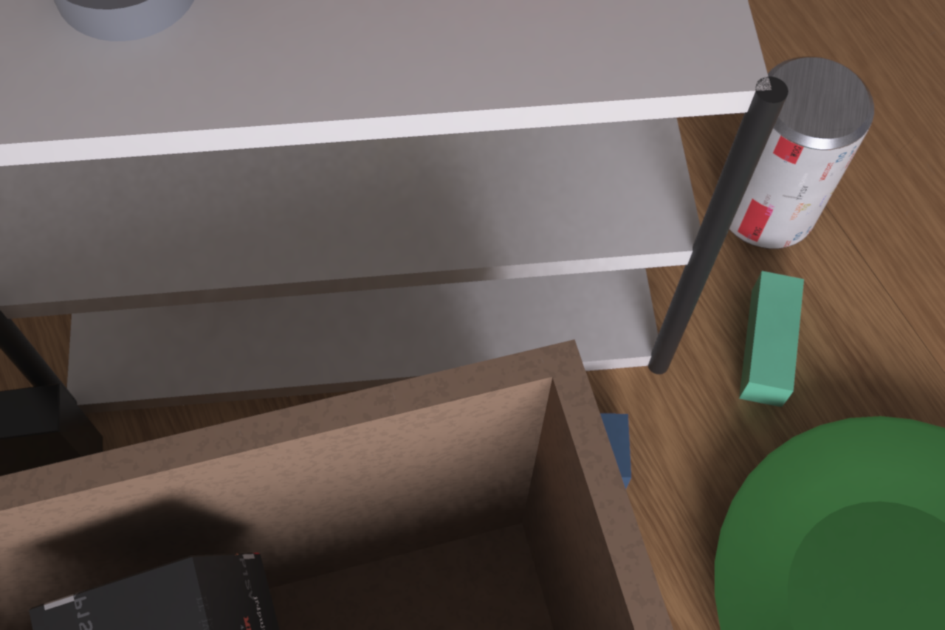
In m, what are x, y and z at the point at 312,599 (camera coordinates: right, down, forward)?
(-0.090, 0.160, 0.631)

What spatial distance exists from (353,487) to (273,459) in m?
0.068

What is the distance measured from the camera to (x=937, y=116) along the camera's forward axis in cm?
155.7

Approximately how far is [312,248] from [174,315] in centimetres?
16.8

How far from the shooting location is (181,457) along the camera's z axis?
1.442ft

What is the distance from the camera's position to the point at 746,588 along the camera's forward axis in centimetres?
62.5

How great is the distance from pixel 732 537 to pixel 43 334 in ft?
1.431

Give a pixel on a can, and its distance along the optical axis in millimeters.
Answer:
(804,151), 638 millimeters

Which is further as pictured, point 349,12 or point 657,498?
point 657,498

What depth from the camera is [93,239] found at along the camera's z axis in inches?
22.34

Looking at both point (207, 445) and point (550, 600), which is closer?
point (207, 445)

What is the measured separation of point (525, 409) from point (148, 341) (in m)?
0.302

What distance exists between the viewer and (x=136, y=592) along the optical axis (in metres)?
0.438

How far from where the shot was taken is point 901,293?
1.433m

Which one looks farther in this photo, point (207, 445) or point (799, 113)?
point (799, 113)

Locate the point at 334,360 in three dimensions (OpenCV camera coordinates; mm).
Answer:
(-84, 28, 683)

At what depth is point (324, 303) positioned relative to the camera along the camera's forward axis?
70.0 cm

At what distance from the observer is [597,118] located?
0.459 metres
